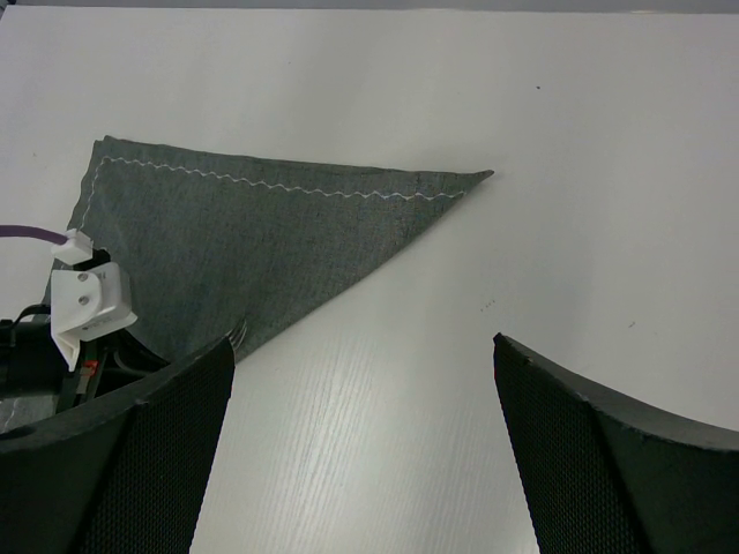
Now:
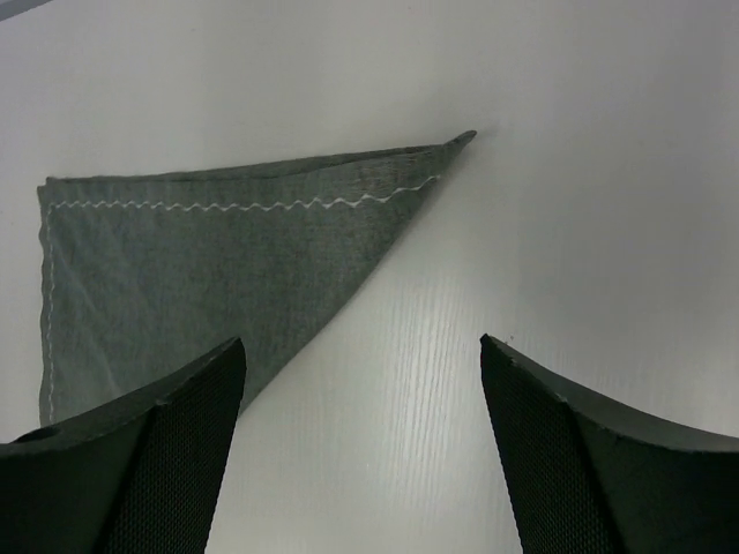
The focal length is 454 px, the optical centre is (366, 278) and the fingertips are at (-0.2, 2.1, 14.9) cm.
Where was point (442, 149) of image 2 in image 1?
[472, 176]
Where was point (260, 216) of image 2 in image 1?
[319, 199]
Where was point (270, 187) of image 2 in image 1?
[334, 180]
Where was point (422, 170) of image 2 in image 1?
[459, 184]
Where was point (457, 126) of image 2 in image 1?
[476, 166]
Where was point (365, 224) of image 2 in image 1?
[412, 212]
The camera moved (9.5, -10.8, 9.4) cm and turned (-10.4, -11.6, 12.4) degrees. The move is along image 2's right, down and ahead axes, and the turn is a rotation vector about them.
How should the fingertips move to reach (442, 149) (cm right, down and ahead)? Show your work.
Match in image 1: (472, 176)
Lens distortion: small
Corrected for the turn = (472, 176) rotated by (10.4, 11.6, -12.4) degrees = (547, 40)
Shift in y = 40 - 149 = -109 px
Pixels from centre = 40 - 278 = -238 px
Depth = (focal length * move down - pixels from centre * move ahead) / shift = (454 * (-10.8) - (-238) * 9.4) / (-109) = (-4903.2 - (-2237.2)) / (-109) = -2666 / (-109) = 24.5 cm
Right of the camera = (x - centre x) * depth / focal length = (442 - 366) * 24.5 / 454 = 4.1 cm
Down from the camera = (y - centre y) * depth / focal length = (149 - 278) * 24.5 / 454 = -7.0 cm
Offset = (right, down, depth) - fingertips = (4.1, -7.0, 24.5) - (-0.2, 2.1, 14.9) = (4.3, -9.1, 9.6) cm
Between the fingers? no
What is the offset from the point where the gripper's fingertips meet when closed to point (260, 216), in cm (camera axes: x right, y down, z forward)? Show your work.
Match in image 1: (319, 199)
Lens distortion: small
Corrected for the turn = (319, 199) rotated by (10.4, 11.6, -12.4) degrees = (385, 114)
Shift in x = 385 - 260 = 125 px
Pixels from centre = 385 - 366 = 19 px
Depth = (focal length * move right - pixels from centre * move ahead) / shift = (454 * 9.5 - 19 * 9.4) / 125 = (4313 - 178.6) / 125 = 4134.4 / 125 = 33.1 cm
Right of the camera = (x - centre x) * depth / focal length = (260 - 366) * 33.1 / 454 = -7.7 cm
Down from the camera = (y - centre y) * depth / focal length = (216 - 278) * 33.1 / 454 = -4.5 cm
Offset = (right, down, depth) - fingertips = (-7.7, -4.5, 33.1) - (-0.2, 2.1, 14.9) = (-7.5, -6.6, 18.2) cm
Between the fingers? no
